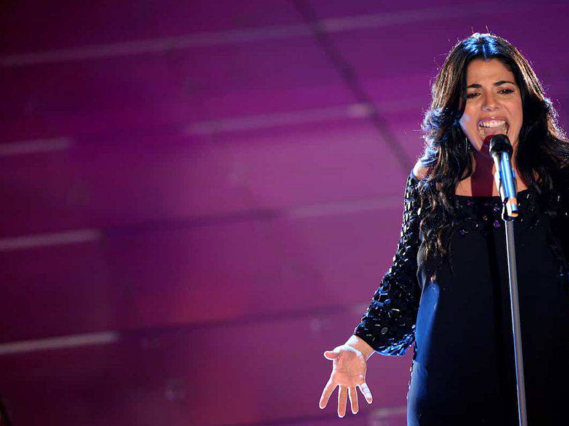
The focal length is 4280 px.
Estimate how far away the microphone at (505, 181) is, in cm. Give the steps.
Edges: (498, 134), (514, 217)
Actual span parallel to the image plane ≈ 18.5 cm
Span in the image = √((514 − 498)² + (217 − 134)²) = 85 px
Depth = focal length × actual span ÷ span in the image = 4280 × 18.5 ÷ 85 = 931.5 cm
